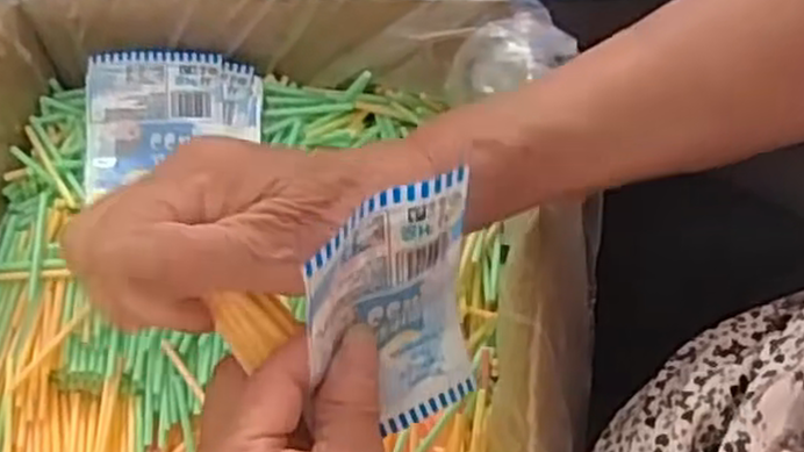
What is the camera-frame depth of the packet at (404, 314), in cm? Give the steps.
Edges: (384, 191), (393, 436)
Actual size parallel to the image plane ≈ 8.2 cm
Size in pixels = sqrt((393 - 384)^2 + (436 - 191)^2) = 245 px
Focal length ≈ 870 px
Distance from the camera = focal length * actual size / size in pixels = 870 * 8.2 / 245 = 29.1 cm
